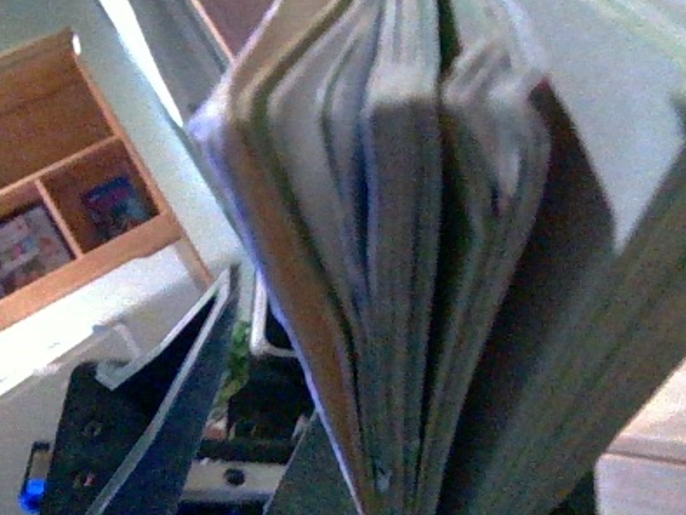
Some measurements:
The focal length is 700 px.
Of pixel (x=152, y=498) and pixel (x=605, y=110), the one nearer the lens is pixel (x=605, y=110).
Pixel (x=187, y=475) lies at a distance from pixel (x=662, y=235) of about 0.17 m.
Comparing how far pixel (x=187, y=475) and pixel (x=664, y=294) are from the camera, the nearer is pixel (x=664, y=294).
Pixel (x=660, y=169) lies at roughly 0.06 m from the camera.
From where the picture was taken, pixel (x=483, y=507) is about 0.07 m away.
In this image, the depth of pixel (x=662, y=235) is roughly 0.06 m.
